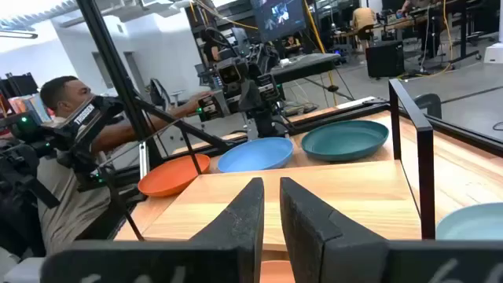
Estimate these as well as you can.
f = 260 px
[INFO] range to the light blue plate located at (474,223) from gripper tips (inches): 13.7
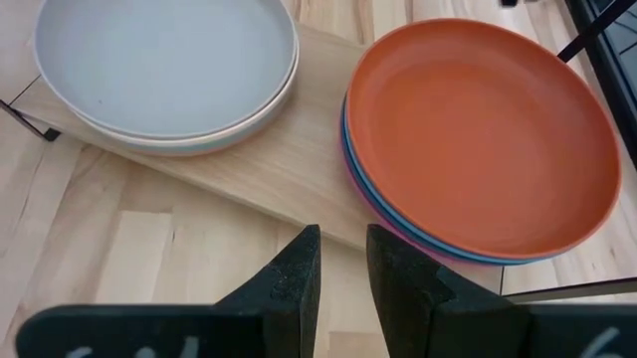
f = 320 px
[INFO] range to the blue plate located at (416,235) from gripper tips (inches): 4.5
